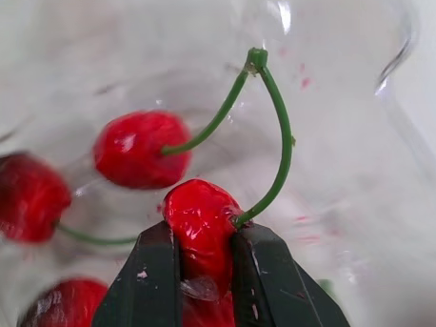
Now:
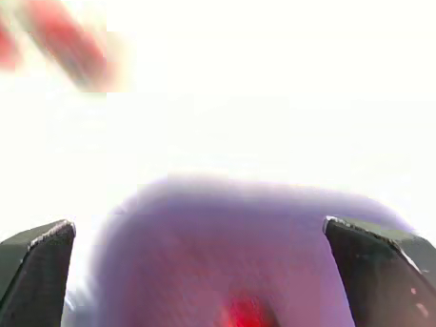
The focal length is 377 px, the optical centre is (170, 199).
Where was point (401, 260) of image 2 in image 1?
on the gripper
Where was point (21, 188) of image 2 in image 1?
out of view
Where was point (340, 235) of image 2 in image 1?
on the gripper
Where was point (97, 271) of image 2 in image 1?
out of view
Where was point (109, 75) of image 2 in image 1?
out of view
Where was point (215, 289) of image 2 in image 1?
out of view
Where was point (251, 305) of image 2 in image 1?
out of view
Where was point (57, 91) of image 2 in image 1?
out of view
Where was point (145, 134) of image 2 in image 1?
out of view
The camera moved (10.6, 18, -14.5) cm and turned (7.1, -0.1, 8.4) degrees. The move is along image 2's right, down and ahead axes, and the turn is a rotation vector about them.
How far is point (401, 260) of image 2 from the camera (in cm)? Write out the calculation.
Match in image 1: it moves with the camera, so can't triangulate
Depth by eye ≈ 6.9 cm
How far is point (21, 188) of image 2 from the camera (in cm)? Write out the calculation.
Match in image 1: out of view, so can't triangulate
Depth by eye ≈ 23.8 cm
